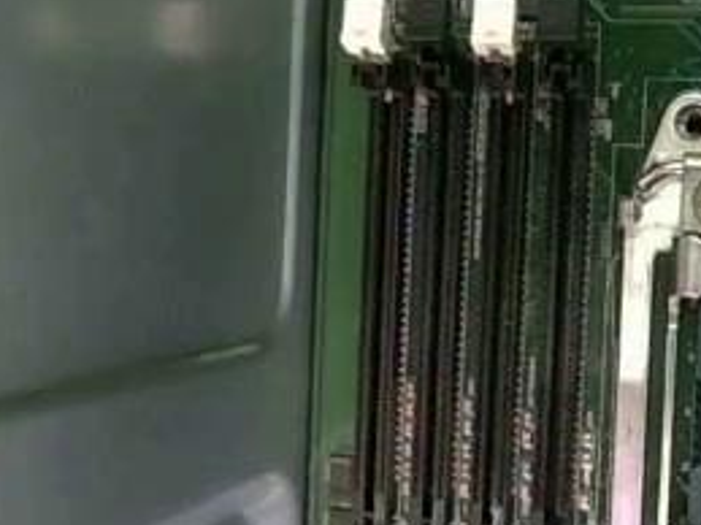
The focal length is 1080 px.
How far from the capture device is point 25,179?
117 mm

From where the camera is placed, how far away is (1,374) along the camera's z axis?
4.53 inches

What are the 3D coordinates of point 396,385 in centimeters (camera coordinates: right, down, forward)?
(0.8, 2.1, 18.0)

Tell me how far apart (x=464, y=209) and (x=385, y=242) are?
0.046ft

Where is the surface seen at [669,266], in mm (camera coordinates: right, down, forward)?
(49, 1, 162)

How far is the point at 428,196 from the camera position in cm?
17.6

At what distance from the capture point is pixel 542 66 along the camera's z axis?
0.160m

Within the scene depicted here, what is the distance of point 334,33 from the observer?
183mm

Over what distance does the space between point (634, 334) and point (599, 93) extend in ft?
0.127

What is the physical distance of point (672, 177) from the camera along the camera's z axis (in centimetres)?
16.2

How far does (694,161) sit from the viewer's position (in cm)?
16.0

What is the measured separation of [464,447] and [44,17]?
0.096m

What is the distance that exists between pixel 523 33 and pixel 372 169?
0.116 feet

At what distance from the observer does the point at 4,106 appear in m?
0.113

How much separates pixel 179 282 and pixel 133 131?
0.023 m

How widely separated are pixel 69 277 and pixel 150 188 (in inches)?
0.79

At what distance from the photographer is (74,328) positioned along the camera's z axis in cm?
12.7

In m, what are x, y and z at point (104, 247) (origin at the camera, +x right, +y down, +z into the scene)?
(-0.029, -0.002, 0.132)
